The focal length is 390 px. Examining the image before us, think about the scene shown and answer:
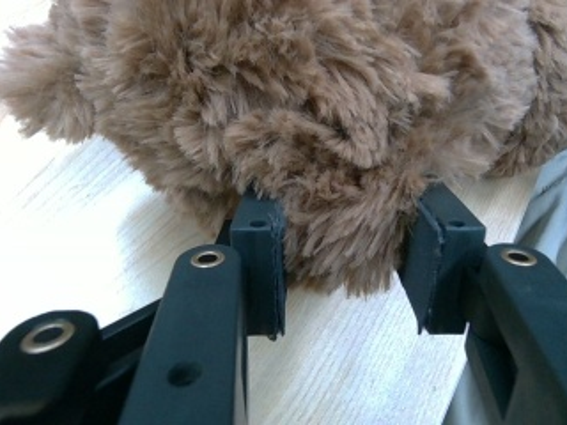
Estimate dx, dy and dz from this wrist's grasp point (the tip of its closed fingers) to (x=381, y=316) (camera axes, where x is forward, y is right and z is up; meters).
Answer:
(0.060, 0.029, -0.050)

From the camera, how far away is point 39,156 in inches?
7.73

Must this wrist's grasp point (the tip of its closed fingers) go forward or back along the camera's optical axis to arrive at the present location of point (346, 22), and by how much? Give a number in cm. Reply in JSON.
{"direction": "back", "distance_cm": 2.0}

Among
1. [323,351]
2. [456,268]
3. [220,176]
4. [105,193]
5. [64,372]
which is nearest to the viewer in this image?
[64,372]

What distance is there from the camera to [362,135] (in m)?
0.09

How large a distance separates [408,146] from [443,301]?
0.128 feet

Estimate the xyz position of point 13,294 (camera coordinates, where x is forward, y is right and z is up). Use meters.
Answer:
(0.163, -0.108, -0.033)

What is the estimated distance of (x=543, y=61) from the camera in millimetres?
125

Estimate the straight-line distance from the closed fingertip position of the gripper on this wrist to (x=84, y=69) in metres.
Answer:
0.07

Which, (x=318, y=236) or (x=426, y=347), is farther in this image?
(x=426, y=347)

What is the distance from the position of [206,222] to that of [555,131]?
0.488 feet

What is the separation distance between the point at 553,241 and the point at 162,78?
26.3 cm

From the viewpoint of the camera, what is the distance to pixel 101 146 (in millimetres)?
201

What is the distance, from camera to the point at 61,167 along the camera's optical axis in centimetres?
19.4

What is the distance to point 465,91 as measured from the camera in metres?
0.09

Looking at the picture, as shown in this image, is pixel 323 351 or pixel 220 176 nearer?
pixel 220 176

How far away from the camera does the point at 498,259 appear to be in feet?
0.24

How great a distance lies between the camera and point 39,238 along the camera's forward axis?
176 millimetres

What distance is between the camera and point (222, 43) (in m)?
0.09

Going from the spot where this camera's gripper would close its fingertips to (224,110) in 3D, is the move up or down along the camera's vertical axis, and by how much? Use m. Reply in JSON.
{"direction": "up", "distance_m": 0.020}

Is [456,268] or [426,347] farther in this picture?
[426,347]

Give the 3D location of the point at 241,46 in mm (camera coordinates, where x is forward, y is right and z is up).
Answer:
(90, -9, 38)

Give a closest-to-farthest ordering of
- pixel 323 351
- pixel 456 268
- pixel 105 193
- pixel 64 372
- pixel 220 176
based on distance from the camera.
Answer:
pixel 64 372 < pixel 456 268 < pixel 220 176 < pixel 323 351 < pixel 105 193

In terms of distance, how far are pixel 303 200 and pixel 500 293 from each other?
0.05m

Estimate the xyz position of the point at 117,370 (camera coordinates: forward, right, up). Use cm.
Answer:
(6.6, -2.7, -2.6)

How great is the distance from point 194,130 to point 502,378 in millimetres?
88

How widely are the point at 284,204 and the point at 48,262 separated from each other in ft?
0.41
